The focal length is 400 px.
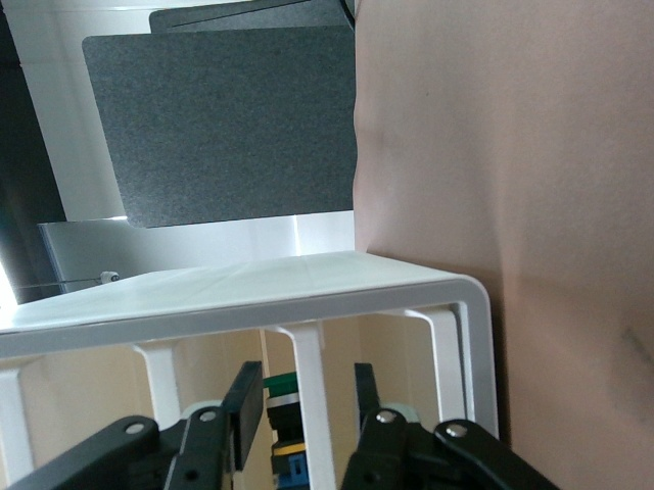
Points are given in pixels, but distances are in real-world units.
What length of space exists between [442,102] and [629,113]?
0.137 meters

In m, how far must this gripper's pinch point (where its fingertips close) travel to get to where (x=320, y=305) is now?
0.039

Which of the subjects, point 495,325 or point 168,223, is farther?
point 168,223

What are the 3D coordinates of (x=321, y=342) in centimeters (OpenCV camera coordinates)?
(-0.4, 4.4, 18.5)

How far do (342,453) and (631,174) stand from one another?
17.0cm

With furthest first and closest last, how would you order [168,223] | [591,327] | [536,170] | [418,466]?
1. [168,223]
2. [536,170]
3. [591,327]
4. [418,466]

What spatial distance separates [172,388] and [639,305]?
177 mm

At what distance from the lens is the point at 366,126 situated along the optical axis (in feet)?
1.517

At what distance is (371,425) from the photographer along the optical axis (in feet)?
0.374

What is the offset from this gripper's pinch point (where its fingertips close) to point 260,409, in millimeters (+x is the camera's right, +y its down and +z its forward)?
(-18, 3, -4)

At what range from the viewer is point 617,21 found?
10.7 cm

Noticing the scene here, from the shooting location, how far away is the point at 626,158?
0.108 metres

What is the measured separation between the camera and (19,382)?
172 mm

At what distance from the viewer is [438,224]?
0.256 metres

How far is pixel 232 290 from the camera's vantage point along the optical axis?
0.219 metres

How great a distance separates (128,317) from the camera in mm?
171

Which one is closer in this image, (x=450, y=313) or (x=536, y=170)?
(x=536, y=170)

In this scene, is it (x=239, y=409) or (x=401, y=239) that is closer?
(x=239, y=409)

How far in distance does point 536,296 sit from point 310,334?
0.317 feet

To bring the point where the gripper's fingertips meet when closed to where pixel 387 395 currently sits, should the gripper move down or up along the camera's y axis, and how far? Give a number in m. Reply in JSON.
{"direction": "down", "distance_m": 0.027}

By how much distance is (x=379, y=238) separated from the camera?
0.437m

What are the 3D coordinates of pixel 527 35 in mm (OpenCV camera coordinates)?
(74, -80, 147)

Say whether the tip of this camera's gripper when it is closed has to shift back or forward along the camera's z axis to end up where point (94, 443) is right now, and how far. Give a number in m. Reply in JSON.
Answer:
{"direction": "back", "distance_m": 0.062}

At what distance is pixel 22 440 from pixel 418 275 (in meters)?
0.194

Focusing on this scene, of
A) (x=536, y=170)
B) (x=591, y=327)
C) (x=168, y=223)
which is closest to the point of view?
(x=591, y=327)

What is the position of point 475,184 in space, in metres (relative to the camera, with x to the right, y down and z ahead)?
(0.074, -0.033, 0.200)

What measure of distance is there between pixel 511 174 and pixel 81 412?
246 mm
